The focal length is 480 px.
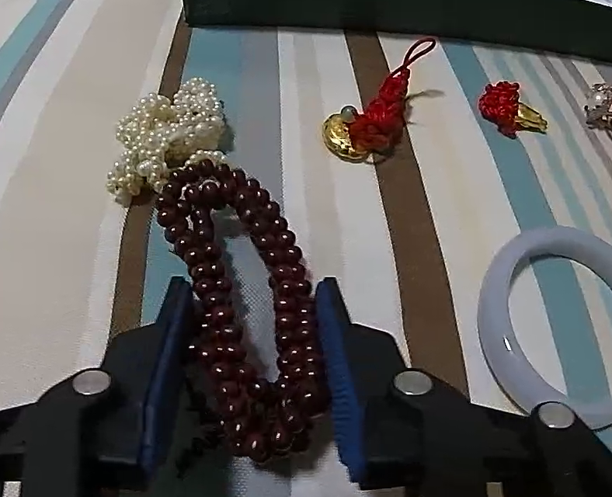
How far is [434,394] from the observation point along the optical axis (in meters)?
0.081

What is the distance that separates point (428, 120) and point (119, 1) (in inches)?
6.82

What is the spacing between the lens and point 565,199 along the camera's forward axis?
0.547 ft

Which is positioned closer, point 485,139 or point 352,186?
point 352,186

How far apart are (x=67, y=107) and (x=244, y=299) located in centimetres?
11.0

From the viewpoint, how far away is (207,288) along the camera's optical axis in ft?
0.380

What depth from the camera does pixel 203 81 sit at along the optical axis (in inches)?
6.71

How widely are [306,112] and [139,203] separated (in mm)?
74

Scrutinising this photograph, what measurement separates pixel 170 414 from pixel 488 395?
0.282ft

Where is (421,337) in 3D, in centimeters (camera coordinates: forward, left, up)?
(13.1, -3.3, -2.5)

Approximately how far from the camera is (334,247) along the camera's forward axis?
145 mm

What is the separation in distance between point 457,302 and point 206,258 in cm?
7.4

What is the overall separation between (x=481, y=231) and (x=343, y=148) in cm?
5.6

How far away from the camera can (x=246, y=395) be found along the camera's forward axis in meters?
0.104

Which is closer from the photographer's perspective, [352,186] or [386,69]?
[352,186]

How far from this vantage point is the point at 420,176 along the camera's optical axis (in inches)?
6.53

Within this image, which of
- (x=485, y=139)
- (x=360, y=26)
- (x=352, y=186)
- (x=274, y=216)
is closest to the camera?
(x=274, y=216)

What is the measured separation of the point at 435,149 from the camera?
0.174m

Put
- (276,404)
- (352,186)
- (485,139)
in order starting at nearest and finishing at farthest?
(276,404) → (352,186) → (485,139)

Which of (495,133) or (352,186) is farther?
(495,133)

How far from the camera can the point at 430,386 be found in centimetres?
8.3

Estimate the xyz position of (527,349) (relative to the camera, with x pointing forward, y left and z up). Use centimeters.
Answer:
(13.2, -6.7, -3.2)

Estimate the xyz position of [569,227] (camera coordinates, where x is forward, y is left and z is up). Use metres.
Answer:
(0.156, -0.096, 0.004)
